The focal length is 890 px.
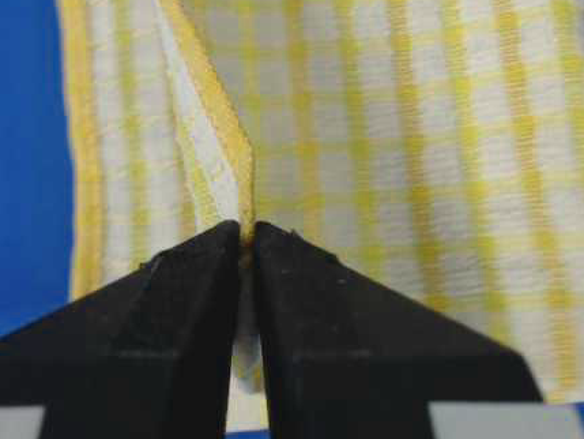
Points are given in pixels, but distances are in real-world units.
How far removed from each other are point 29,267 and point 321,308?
0.15 meters

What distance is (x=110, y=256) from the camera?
0.735 ft

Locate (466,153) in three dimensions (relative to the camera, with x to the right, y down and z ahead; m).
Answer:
(0.042, -0.016, 0.215)

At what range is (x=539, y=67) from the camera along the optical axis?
0.711 feet

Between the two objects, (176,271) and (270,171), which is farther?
(270,171)

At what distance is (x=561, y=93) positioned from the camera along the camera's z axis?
214 mm

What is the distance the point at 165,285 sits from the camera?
0.374 feet

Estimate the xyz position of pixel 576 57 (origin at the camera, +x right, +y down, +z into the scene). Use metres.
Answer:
(0.068, -0.039, 0.216)

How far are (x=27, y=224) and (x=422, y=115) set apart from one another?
0.11 metres

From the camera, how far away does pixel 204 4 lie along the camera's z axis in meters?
0.23

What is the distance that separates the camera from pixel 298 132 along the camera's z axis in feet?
0.73

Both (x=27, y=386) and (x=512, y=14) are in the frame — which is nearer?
(x=27, y=386)

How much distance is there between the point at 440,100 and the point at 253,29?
52 millimetres

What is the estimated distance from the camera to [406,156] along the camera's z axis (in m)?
0.22

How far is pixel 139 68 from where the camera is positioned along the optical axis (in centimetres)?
23.2

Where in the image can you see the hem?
(225, 141)

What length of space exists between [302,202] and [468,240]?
0.134 ft

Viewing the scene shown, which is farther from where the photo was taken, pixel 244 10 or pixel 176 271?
pixel 244 10
